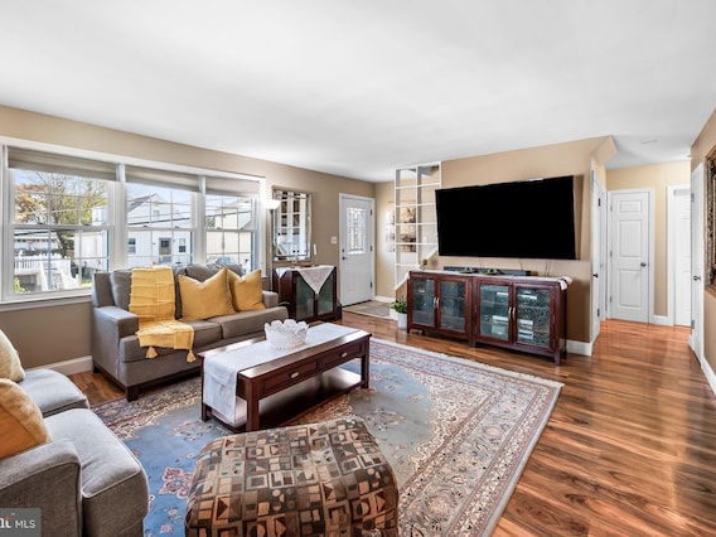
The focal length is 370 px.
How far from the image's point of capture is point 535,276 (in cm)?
418

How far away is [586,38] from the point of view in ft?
6.72

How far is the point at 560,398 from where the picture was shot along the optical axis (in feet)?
9.39

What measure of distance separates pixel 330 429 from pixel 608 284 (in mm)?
5581

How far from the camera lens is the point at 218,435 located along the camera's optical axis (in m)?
2.27

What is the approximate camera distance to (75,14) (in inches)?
72.5

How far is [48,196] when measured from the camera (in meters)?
3.32

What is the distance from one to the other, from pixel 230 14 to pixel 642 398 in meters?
3.78

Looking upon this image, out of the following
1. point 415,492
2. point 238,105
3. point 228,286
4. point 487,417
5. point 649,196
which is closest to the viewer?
point 415,492

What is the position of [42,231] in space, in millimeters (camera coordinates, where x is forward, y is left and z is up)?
(3292, 2845, 334)

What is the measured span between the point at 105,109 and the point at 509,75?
127 inches

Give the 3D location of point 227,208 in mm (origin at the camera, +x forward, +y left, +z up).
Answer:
(4713, 1680, 769)

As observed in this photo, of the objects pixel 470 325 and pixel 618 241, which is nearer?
pixel 470 325

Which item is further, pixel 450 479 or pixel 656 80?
pixel 656 80

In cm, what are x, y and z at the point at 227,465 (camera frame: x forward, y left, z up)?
(131, 47, -71)

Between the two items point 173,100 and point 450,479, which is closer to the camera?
point 450,479

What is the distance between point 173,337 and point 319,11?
98.9 inches

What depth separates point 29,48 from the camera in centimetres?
215

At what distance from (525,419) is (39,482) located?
2554 mm

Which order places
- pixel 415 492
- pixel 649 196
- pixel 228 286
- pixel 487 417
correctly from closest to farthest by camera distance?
pixel 415 492 < pixel 487 417 < pixel 228 286 < pixel 649 196

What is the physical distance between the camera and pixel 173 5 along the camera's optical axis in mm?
1771

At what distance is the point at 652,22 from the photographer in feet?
6.22

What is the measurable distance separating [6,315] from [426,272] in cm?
412
